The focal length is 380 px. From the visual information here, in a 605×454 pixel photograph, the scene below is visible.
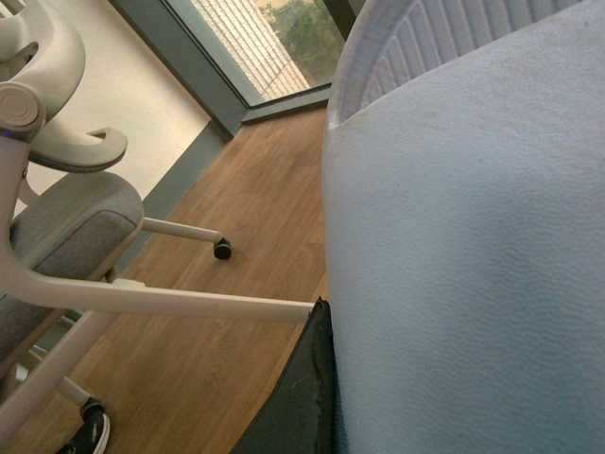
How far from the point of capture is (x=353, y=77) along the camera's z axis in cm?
8.2

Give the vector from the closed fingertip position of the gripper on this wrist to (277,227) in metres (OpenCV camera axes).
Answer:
(-0.069, -0.034, 0.821)

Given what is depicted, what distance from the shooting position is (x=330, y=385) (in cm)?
6.8

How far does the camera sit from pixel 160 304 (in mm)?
474

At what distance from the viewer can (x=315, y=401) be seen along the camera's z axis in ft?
0.210

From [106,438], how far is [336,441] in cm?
92.6

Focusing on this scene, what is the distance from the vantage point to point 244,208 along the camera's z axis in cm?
104.9

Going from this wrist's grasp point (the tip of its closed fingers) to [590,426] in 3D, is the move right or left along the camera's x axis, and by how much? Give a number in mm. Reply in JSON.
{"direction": "right", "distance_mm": 45}

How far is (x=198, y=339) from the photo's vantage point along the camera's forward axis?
34.31 inches

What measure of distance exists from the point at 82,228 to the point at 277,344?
1.390ft

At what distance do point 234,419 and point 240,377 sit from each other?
0.078 metres

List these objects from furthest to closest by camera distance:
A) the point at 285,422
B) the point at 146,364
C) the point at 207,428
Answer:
the point at 146,364 > the point at 207,428 > the point at 285,422

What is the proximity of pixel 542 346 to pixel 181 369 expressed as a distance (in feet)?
2.831

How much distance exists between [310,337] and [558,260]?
56 mm

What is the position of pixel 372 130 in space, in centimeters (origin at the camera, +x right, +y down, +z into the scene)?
(1.3, -1.9, 6.8)

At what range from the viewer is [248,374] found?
713 millimetres

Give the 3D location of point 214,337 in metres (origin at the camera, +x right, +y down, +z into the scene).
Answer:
(-0.197, 0.234, 0.843)

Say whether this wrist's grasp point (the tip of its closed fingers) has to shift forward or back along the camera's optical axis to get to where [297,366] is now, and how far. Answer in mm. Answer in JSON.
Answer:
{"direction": "back", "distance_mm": 30}

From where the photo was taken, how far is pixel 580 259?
0.263 ft

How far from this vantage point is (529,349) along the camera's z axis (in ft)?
0.254

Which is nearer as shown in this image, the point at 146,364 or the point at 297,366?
the point at 297,366

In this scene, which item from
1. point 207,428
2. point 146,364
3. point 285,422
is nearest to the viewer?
point 285,422

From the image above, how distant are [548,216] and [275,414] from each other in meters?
0.071

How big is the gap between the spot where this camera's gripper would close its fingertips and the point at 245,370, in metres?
0.678

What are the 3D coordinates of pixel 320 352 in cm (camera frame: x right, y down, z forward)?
(0.4, 2.3, 7.4)

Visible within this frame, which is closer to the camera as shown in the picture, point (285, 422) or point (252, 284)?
point (285, 422)
